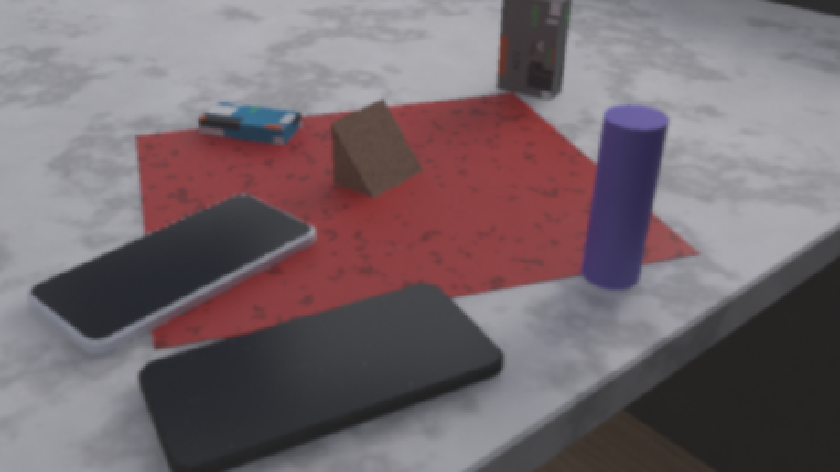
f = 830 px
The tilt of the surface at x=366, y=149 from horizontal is 51°.
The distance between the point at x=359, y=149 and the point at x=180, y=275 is 14.8 cm.
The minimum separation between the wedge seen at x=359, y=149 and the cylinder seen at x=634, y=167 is 13.6 cm.
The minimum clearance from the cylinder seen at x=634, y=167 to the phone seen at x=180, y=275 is 14.7 cm.
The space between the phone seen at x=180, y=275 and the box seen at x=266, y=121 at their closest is 8.6 cm.
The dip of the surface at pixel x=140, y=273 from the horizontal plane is 0°.
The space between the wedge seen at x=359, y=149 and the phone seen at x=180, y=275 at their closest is 5.4 cm.
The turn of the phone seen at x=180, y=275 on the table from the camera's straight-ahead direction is 40°.
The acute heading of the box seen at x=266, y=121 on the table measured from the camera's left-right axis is 16°.
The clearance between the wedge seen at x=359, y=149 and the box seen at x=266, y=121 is 6.5 cm.
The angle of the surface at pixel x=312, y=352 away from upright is 90°.
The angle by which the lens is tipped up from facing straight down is 59°.
